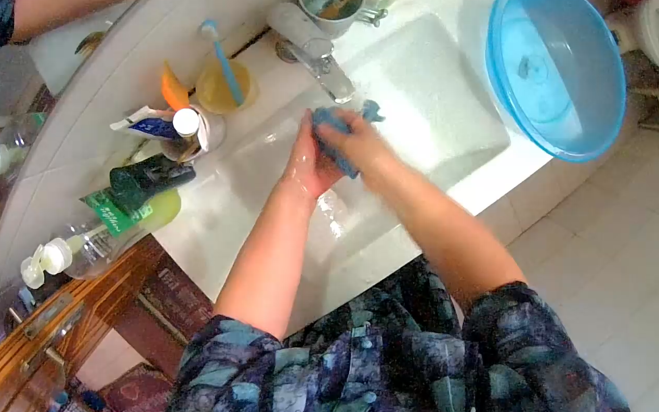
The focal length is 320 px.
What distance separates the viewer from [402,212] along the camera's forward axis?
1.278 feet

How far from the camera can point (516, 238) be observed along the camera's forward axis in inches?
56.41

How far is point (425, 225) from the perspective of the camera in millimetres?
376

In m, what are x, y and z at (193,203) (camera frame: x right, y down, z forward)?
(-0.236, -0.009, 0.523)

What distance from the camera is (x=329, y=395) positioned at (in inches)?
9.30

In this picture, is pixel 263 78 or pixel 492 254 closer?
pixel 492 254

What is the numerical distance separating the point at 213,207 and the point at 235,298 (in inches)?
9.17

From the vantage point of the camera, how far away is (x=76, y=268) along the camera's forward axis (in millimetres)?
327

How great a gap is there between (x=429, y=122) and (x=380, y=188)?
0.265 meters

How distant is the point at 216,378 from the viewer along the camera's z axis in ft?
0.789

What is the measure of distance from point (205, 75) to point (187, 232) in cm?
28.5

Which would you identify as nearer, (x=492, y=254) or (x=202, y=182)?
(x=492, y=254)

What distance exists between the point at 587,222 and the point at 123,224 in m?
1.986

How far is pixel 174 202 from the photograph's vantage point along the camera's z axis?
1.691 ft

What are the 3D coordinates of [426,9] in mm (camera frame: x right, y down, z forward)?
(164, -337, 451)

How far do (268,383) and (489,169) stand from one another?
46.9 centimetres

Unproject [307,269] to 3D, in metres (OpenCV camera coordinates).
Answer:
(-0.042, 0.120, 0.595)

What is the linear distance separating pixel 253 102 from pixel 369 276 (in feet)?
1.178

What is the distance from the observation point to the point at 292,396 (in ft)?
0.718

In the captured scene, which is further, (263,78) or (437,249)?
(263,78)

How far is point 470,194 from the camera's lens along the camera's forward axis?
0.505 metres
